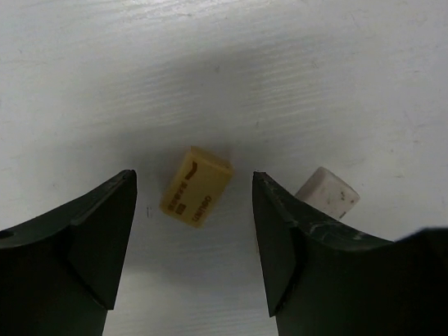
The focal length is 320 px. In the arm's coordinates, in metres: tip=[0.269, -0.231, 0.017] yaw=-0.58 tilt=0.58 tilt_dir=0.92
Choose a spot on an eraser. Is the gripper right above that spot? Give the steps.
Eraser: pixel (202, 178)
Where the gripper would land: (192, 178)
Gap right in the picture ≈ 0.005 m
Gap up in the picture ≈ 0.003 m
Picture right, in the arm's axes = (cos(yaw), sin(yaw)) = (cos(-0.58), sin(-0.58)) = (0.836, -0.548)
Picture up, in the arm's axes = (-sin(yaw), cos(yaw)) = (0.548, 0.836)
Move = gap right × picture right + gap up × picture up = 0.005 × (0.836, -0.548) + 0.003 × (0.548, 0.836) = (0.006, 0.000) m
Goal = tip + move = (0.269, -0.231) + (0.006, 0.000) = (0.275, -0.231) m
Distance to move = √(0.006² + 0.000²) = 0.006 m
Lined up (within 0.02 m)? 0.006 < 0.02, so yes
